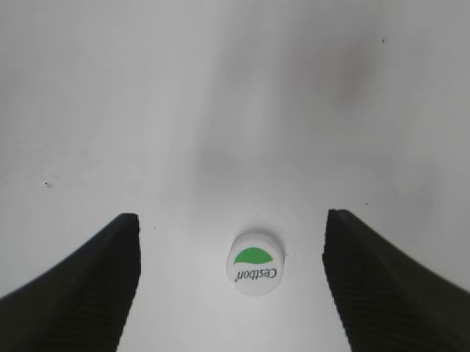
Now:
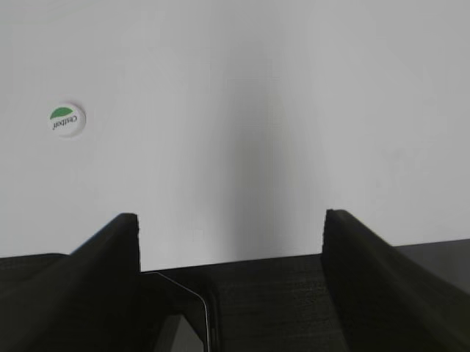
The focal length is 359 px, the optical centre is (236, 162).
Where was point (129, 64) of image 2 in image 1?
[377, 188]
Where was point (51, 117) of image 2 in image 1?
[235, 261]
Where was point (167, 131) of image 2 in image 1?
hidden
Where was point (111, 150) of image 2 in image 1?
[312, 327]
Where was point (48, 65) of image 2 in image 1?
[241, 159]
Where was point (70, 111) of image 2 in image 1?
[268, 257]
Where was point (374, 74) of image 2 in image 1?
out of view
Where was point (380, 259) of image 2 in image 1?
on the gripper
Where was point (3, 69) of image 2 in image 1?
[170, 148]
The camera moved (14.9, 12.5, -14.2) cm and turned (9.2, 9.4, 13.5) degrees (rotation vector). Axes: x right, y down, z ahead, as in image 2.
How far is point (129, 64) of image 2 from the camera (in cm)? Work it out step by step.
In image 1: (377, 188)
Lens distortion: small
Corrected for the turn = (377, 188) rotated by (-9.2, -9.4, -13.5) degrees = (323, 218)
Shift in x = 323 - 129 = 194 px
Pixels from centre = 323 - 236 = 87 px
Depth = (focal length · move right - pixels from centre · move ahead) / shift = (359 · 14.9 - 87 · (-14.2)) / 194 = (5349.1 - (-1235.4)) / 194 = 6584.5 / 194 = 33.9 cm
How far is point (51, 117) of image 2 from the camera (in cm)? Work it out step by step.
In image 1: (235, 261)
Lens distortion: small
Corrected for the turn = (235, 261) rotated by (-9.2, -9.4, -13.5) degrees = (206, 332)
Shift in y = 332 - 117 = 215 px
Pixels from centre = 332 - 162 = 170 px
Depth = (focal length · move down - pixels from centre · move ahead) / shift = (359 · 12.5 - 170 · (-14.2)) / 215 = (4487.5 - (-2414)) / 215 = 6901.5 / 215 = 32.1 cm
